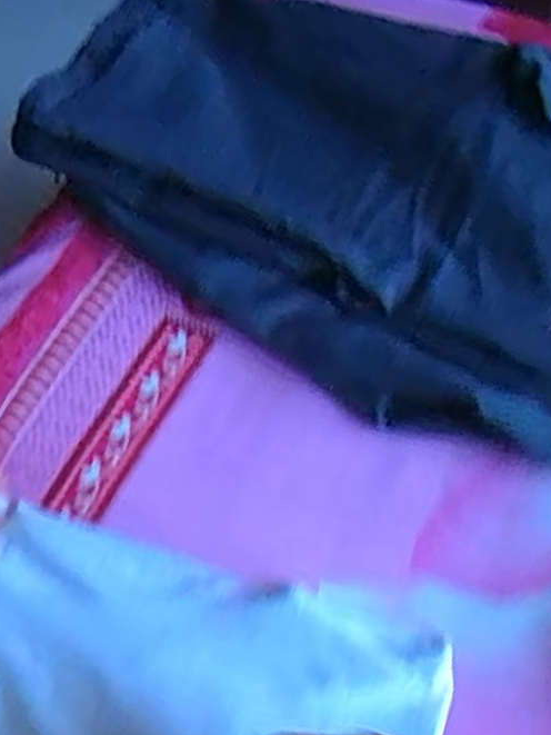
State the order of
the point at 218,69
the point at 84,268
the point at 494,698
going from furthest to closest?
the point at 218,69
the point at 84,268
the point at 494,698

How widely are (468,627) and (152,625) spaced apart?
6.28 inches

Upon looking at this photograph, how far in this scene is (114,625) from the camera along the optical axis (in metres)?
0.42

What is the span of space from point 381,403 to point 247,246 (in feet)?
0.41

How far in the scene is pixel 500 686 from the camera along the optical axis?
40.4 centimetres

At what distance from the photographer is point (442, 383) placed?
1.475ft

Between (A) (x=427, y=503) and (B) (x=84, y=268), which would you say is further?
(B) (x=84, y=268)

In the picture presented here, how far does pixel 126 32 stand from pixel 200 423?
33.7cm

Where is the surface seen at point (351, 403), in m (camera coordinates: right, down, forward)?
(0.044, 0.020, 0.475)

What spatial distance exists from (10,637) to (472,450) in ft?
0.85

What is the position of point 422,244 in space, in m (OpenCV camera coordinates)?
(0.093, -0.078, 0.515)

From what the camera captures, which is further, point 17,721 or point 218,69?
point 218,69

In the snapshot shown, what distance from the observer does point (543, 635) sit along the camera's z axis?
411 mm

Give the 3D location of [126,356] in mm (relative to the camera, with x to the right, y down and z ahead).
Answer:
(-91, -7, 511)

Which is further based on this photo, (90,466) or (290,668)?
(90,466)

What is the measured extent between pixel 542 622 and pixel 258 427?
0.19 m

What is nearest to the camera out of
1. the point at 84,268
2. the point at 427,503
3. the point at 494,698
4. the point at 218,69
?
the point at 494,698

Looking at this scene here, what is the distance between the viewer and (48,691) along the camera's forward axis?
0.42 metres

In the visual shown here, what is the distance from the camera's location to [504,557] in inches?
16.73

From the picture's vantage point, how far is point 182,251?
523 millimetres

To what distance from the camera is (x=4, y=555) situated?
45.5cm

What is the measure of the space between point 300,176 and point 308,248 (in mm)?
128

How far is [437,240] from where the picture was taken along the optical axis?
512 millimetres
